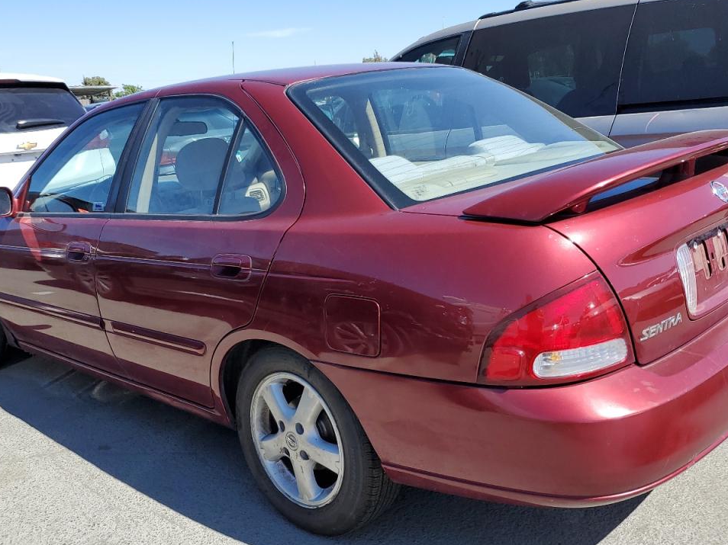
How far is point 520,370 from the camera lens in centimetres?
189

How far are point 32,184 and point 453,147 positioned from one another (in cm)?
237

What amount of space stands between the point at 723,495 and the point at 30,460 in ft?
9.37

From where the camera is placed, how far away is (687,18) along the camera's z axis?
4.06m

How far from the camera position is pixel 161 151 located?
10.3 ft

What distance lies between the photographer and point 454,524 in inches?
102

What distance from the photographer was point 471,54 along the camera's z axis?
5.18 m

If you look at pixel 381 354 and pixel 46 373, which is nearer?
pixel 381 354

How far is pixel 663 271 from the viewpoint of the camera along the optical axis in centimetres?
202

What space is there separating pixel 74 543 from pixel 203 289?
1.03m

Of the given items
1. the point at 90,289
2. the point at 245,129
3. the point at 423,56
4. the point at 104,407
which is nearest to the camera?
the point at 245,129

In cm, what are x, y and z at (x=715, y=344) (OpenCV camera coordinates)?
(101, 21, 215)

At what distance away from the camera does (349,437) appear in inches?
90.7

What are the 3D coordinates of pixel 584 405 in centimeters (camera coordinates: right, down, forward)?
(55, 33, 186)

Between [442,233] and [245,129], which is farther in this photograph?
[245,129]

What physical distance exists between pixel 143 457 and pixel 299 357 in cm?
128

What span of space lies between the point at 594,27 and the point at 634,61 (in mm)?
355

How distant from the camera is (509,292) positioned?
1869 mm

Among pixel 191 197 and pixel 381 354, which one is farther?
pixel 191 197

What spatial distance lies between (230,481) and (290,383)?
716 mm

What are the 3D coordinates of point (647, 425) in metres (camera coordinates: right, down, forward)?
(0.72, 0.39, 1.88)

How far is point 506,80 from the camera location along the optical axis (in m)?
5.06

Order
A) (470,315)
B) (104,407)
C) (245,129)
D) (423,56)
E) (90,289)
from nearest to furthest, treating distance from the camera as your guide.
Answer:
(470,315) < (245,129) < (90,289) < (104,407) < (423,56)
